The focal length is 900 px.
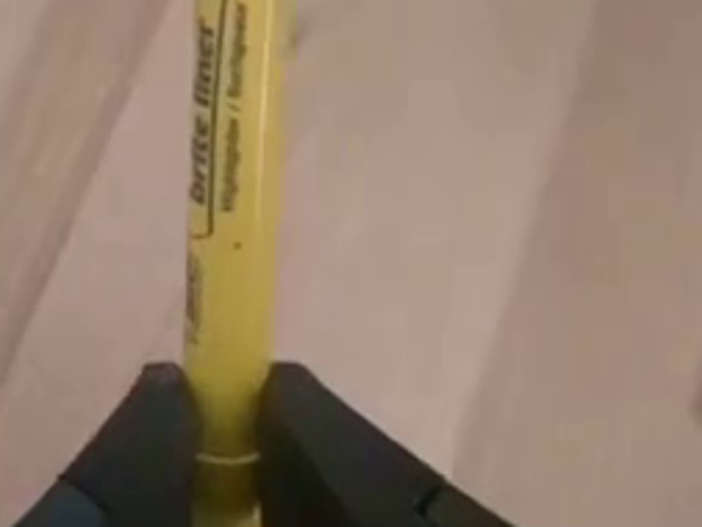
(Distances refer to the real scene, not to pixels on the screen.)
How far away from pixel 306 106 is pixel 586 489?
0.326 ft

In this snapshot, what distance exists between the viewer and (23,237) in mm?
177

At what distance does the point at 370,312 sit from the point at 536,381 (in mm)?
38

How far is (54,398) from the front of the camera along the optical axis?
17.3 cm

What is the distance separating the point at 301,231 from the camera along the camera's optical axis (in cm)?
19.4

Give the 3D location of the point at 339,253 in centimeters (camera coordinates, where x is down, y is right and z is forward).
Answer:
(-0.2, -0.3, 19.6)

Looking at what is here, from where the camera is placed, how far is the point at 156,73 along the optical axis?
0.626 feet

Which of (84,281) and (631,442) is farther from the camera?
(631,442)

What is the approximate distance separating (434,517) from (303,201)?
0.128 m

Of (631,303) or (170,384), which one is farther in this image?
(631,303)

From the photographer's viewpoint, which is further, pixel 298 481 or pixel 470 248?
pixel 470 248

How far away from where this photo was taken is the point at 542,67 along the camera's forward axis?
216mm

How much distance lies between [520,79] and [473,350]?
62 millimetres

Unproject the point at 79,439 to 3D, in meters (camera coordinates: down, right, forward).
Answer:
(0.035, -0.054, 0.174)

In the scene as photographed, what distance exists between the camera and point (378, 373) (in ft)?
0.636

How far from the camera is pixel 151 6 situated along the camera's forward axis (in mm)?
193

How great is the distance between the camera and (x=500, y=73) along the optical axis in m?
0.213

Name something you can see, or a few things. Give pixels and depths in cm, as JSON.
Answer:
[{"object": "glossy yellow printed pen", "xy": [226, 84], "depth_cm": 8.5}]
